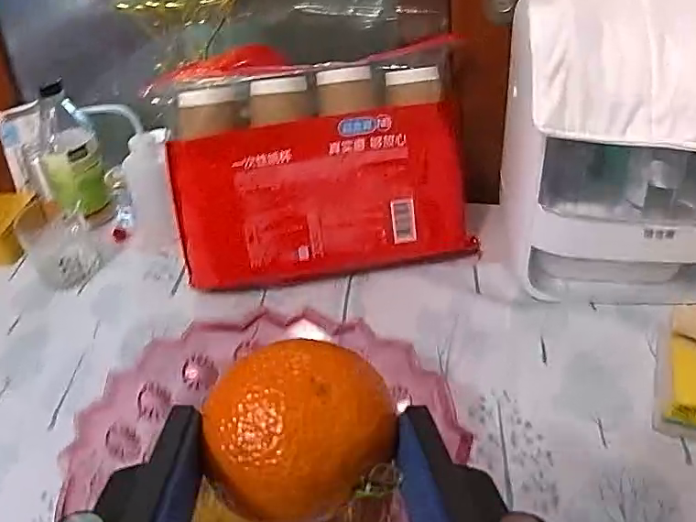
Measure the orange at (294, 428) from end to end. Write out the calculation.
Actual size: about 4.0 cm
Endpoints: (225, 498), (363, 359)
Apparent size = sqrt((363 - 225)^2 + (498 - 359)^2) = 196 px
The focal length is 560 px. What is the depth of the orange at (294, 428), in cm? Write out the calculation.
Depth = focal length * actual size / apparent size = 560 * 4.0 / 196 = 11.4 cm
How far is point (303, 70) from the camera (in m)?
0.51
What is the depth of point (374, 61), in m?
0.51
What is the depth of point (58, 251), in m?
0.58
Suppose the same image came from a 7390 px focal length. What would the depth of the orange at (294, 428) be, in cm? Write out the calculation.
Depth = focal length * actual size / apparent size = 7390 * 4.0 / 196 = 150.8 cm
